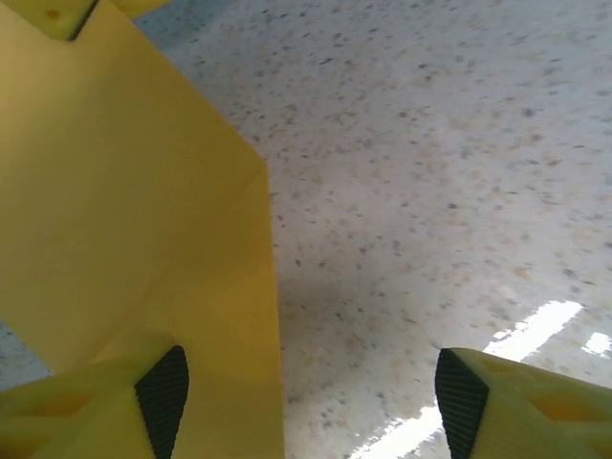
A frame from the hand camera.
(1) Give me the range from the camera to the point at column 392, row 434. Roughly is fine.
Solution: The point at column 392, row 434 lies at roughly 14cm from the camera.
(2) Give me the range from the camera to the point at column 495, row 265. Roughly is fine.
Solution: The point at column 495, row 265 lies at roughly 14cm from the camera.
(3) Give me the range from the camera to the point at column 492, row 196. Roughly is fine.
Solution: The point at column 492, row 196 lies at roughly 14cm from the camera.
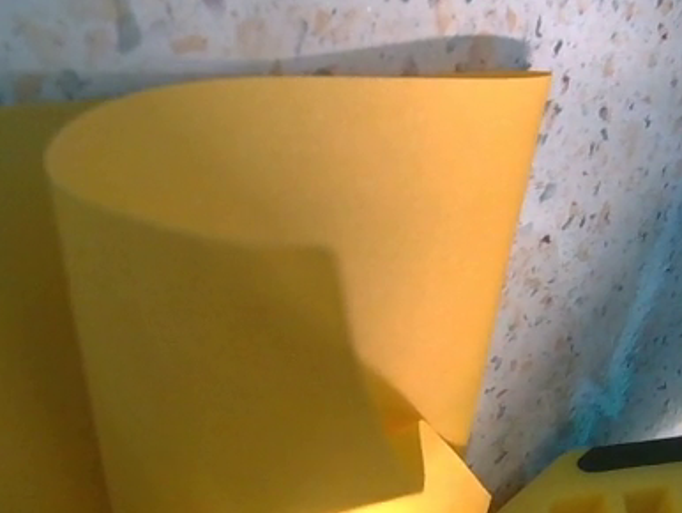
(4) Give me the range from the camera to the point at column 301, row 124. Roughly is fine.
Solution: The point at column 301, row 124 lies at roughly 7cm from the camera.
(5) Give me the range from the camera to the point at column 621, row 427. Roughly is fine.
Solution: The point at column 621, row 427 lies at roughly 16cm from the camera.
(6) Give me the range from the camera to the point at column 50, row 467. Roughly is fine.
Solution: The point at column 50, row 467 lies at roughly 6cm from the camera.
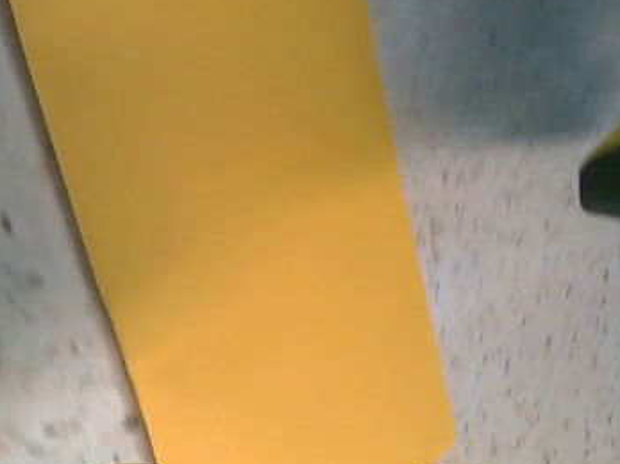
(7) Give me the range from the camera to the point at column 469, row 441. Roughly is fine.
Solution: The point at column 469, row 441 lies at roughly 22cm from the camera.
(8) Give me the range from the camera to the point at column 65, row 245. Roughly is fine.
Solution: The point at column 65, row 245 lies at roughly 13cm from the camera.
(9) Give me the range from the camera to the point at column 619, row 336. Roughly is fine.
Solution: The point at column 619, row 336 lies at roughly 28cm from the camera.
